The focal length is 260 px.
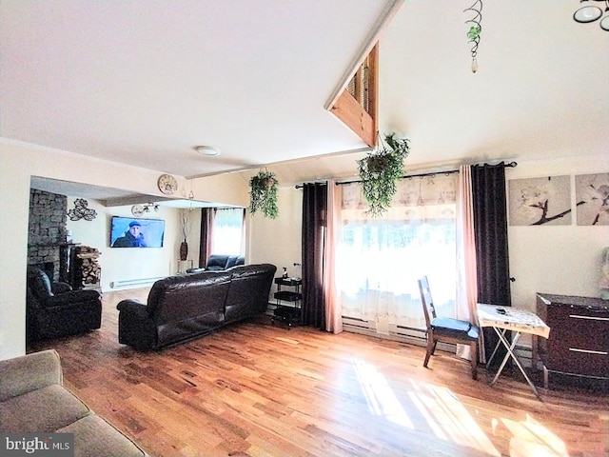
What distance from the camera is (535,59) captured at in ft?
6.97

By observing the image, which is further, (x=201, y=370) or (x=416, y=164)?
(x=416, y=164)

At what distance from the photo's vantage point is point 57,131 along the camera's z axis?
2.26 m

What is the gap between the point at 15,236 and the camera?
248cm

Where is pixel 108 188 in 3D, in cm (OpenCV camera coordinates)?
(-245, -51, 328)

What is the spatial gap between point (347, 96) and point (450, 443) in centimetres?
265

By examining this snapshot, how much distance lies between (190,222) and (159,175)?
426 centimetres

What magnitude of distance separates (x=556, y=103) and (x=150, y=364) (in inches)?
192

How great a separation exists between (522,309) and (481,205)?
1.26 metres

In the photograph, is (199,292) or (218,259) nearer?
(199,292)

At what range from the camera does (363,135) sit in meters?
2.34

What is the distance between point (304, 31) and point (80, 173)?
311 centimetres

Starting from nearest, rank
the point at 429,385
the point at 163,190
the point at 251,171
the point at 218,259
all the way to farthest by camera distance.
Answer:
1. the point at 429,385
2. the point at 163,190
3. the point at 251,171
4. the point at 218,259

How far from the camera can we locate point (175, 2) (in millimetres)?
984

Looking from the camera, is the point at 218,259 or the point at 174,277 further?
the point at 218,259

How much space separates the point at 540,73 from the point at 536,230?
1.73 m

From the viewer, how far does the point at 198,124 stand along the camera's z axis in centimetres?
211

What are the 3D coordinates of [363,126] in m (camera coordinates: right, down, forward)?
(0.52, -0.90, 2.31)

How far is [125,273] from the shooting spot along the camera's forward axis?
665 cm

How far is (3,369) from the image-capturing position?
1496 millimetres

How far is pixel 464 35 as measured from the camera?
2037 millimetres

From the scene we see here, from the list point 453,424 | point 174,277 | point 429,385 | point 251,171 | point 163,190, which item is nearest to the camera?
point 453,424

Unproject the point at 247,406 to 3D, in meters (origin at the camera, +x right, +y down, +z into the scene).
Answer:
(-0.49, 1.52, 2.25)
